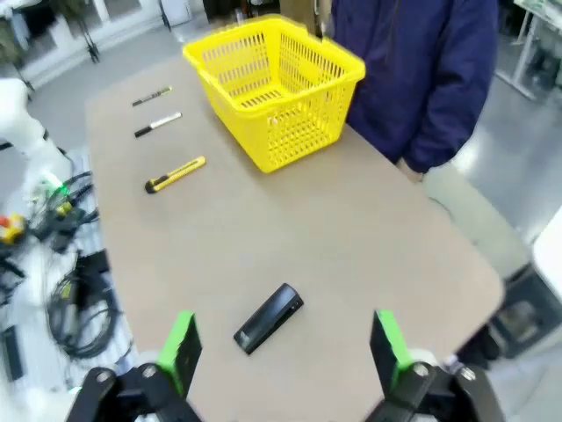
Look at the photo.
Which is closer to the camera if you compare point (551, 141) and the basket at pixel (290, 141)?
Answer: The basket at pixel (290, 141).
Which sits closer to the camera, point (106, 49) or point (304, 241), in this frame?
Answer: Point (304, 241).
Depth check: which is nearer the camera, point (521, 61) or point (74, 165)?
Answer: Point (74, 165).
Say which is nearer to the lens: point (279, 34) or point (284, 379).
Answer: Point (284, 379).
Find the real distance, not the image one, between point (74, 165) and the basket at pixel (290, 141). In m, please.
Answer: 0.808 meters.
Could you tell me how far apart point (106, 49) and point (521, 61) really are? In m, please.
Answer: 4.737 meters.
